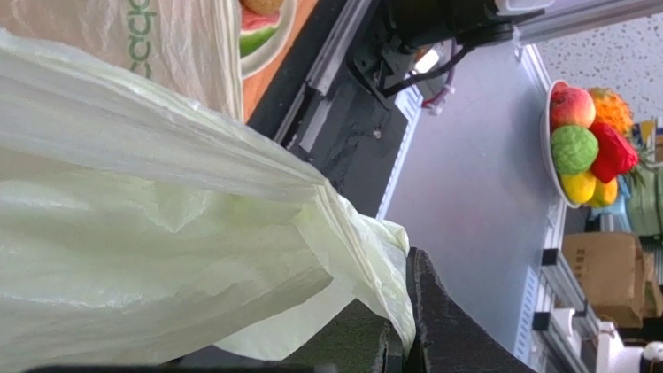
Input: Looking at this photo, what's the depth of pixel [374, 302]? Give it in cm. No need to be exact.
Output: 11 centimetres.
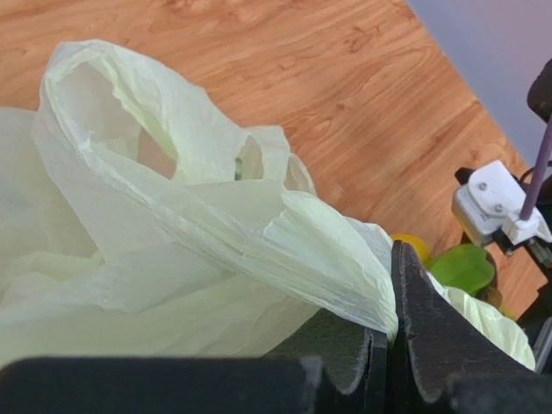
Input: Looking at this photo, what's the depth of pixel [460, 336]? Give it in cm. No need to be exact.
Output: 9 centimetres.
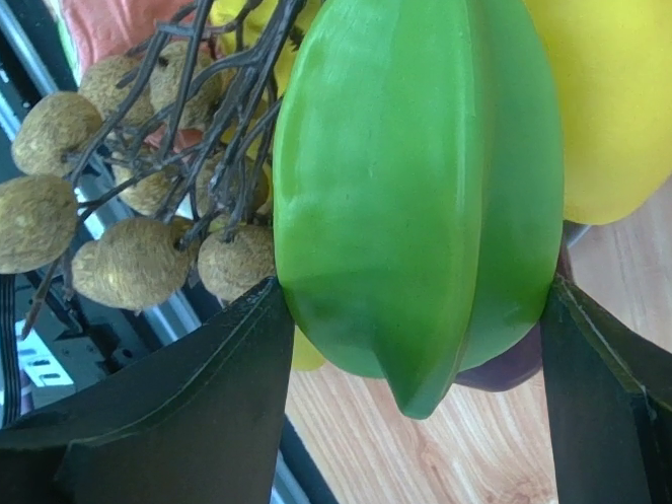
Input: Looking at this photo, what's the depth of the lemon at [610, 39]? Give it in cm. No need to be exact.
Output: 14 centimetres.
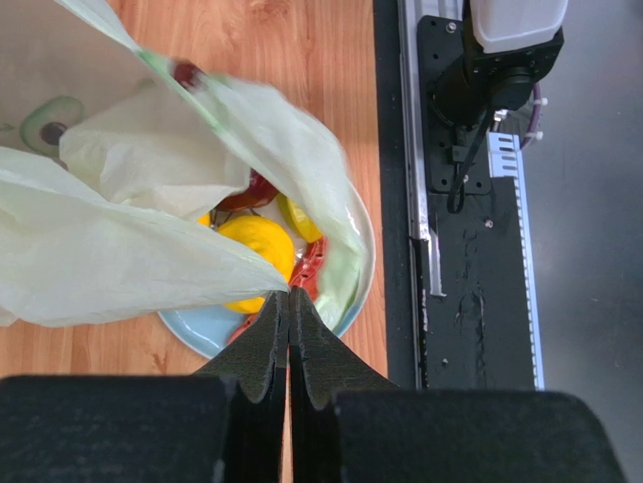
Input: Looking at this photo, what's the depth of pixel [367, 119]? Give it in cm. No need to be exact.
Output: 45 centimetres.
